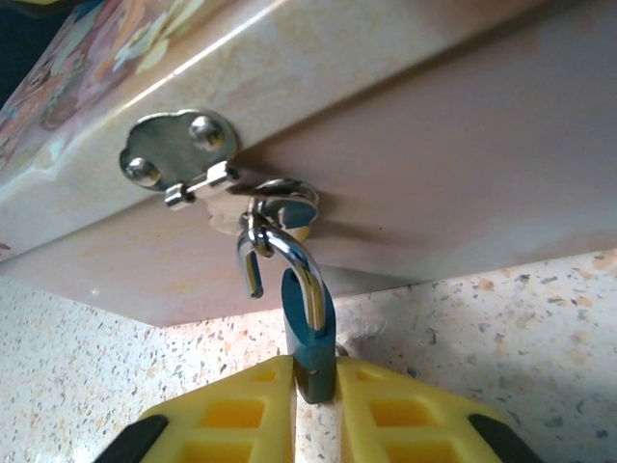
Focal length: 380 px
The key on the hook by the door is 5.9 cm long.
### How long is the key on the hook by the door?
5.9 cm

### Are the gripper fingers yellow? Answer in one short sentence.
Yes, they are yellow.

### Say the depth of the pink tin at (434, 174). [centimeters]
6.5 cm

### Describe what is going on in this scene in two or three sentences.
Yellow gripper fingers hold the body of a small blue-green padlock whose shackle is open. The shackle hangs from the metal latch of a pale, pinkish box with a colourful picture on its lid. The box rests on a light, speckled surface.

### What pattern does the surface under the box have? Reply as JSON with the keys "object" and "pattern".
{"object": "surface under the box", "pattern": "speckled"}

